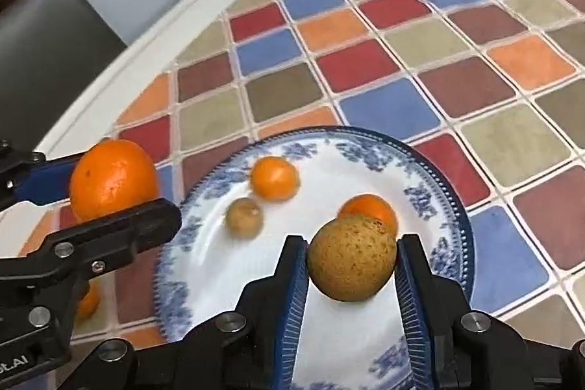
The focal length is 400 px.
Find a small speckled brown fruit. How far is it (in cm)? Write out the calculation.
Position in the image: (354, 250)
Opposite edges: (308, 257), (395, 257)
Size in the image = 395 - 308 = 87 px
Physical size ≈ 2.4 cm
Depth = focal length × physical size / size in the image = 400 × 2.4 / 87 = 11.0 cm
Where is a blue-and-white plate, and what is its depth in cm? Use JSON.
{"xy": [350, 364], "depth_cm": 20.6}
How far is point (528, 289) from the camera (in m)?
0.22
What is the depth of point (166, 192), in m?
0.32
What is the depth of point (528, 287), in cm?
22.2
